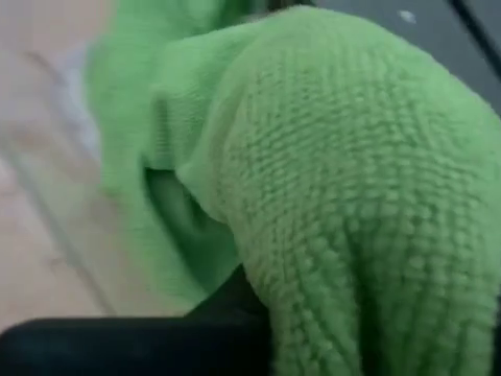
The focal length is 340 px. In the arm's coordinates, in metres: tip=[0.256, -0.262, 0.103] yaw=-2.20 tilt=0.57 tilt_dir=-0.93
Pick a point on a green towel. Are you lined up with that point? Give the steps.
Green towel: pixel (342, 177)
Spot straight below the gripper: (302, 248)
Offset right in the picture ~ -0.007 m (measured in the arm's xy plane; from this camera angle, the point appears right of the landing spot)
Offset up in the picture ~ 0.012 m
Picture right, in the arm's axes = (cos(yaw), sin(yaw)) = (cos(-2.20), sin(-2.20)) = (-0.589, -0.808)
Picture up, in the arm's axes = (-sin(yaw), cos(yaw)) = (0.808, -0.589)
Move = offset right * picture right + offset up * picture up = -0.007 * (-0.589, -0.808) + 0.012 * (0.808, -0.589) = (0.014, -0.001) m
Target = tip + move = (0.256, -0.262) + (0.014, -0.001) = (0.270, -0.263) m
Length of the move = sqrt(0.014**2 + (-0.001)**2) = 0.014 m
Lined up (within 0.02 m)? 0.014 < 0.02, so yes
